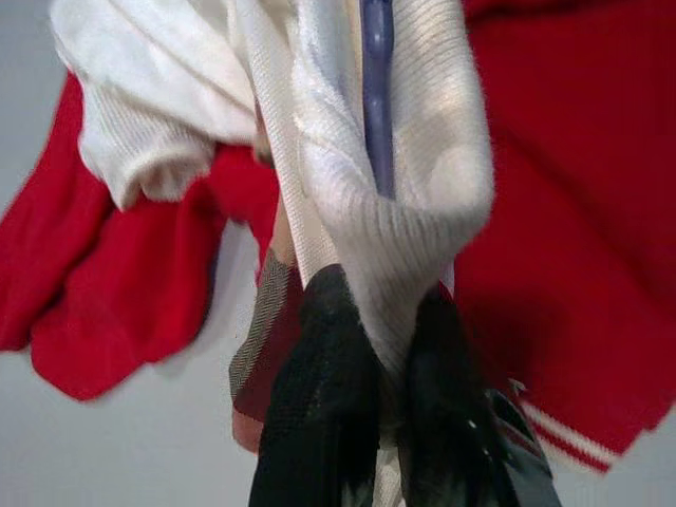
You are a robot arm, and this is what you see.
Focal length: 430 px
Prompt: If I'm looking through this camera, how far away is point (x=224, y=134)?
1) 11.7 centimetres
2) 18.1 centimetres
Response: 2) 18.1 centimetres

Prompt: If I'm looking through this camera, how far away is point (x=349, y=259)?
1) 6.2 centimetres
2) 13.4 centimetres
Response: 1) 6.2 centimetres

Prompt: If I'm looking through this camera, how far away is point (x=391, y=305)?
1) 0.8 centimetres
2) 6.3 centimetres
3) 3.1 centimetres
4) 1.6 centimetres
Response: 2) 6.3 centimetres

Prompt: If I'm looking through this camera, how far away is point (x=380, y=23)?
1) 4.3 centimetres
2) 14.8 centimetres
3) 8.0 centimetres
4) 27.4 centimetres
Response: 3) 8.0 centimetres

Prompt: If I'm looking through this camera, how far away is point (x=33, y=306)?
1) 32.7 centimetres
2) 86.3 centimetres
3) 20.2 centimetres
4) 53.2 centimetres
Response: 1) 32.7 centimetres

